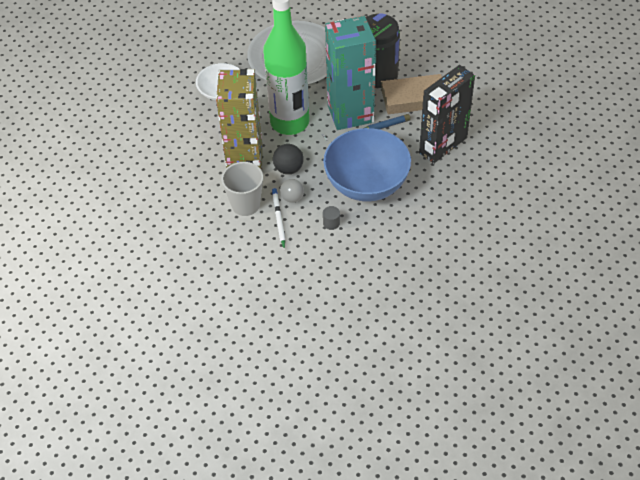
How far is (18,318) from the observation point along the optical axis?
1.74 meters

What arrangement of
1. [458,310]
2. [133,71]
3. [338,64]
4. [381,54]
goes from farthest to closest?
[133,71]
[381,54]
[338,64]
[458,310]

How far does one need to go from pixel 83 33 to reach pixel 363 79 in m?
0.65

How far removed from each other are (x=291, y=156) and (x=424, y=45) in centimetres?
43.3

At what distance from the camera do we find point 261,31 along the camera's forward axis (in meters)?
2.13

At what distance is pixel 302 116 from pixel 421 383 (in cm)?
58.3

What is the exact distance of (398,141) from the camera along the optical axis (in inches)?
74.07

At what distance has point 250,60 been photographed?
208.1 cm

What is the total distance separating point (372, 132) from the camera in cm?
190.1

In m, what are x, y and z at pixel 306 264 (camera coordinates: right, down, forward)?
(-0.023, 0.042, 1.795)

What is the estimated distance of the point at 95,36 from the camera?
7.079 feet

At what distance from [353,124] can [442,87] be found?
22.9cm

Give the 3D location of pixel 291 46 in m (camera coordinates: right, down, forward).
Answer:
(-0.050, -0.338, 1.817)

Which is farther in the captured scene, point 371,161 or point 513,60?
point 513,60

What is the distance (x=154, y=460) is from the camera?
5.192 feet

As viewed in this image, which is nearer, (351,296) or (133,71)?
(351,296)

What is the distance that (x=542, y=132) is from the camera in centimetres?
196.5
